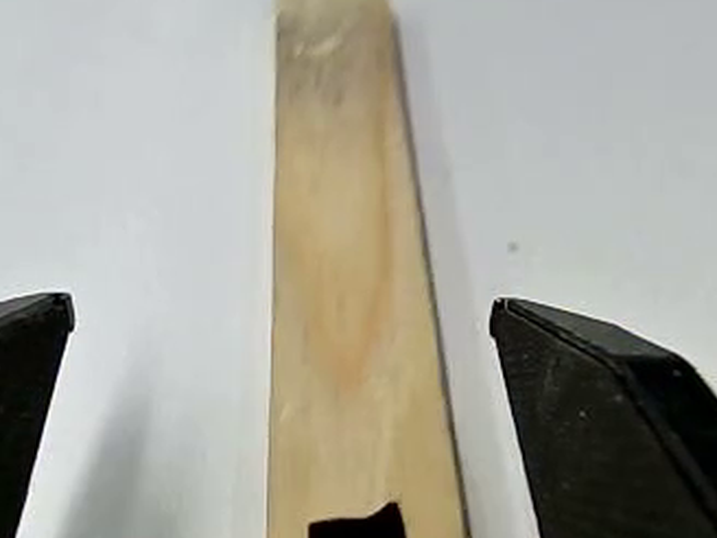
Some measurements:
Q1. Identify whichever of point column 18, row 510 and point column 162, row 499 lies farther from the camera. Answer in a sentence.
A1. Point column 162, row 499 is deeper.

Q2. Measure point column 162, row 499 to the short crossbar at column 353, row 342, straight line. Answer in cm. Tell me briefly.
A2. About 3.9 centimetres, straight-line.

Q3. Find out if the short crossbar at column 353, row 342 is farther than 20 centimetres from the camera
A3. no

